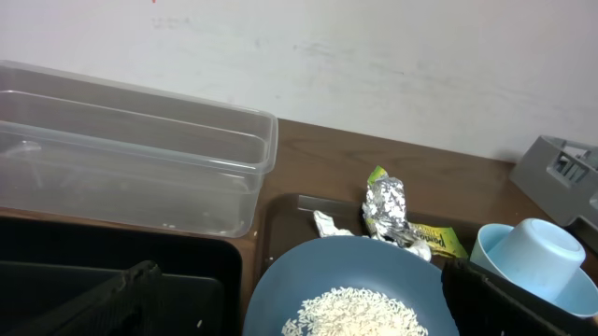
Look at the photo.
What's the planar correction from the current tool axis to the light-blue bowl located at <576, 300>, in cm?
right: 27.9 cm, down: 18.2 cm
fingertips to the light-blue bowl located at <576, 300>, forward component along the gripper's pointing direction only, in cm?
14.6 cm
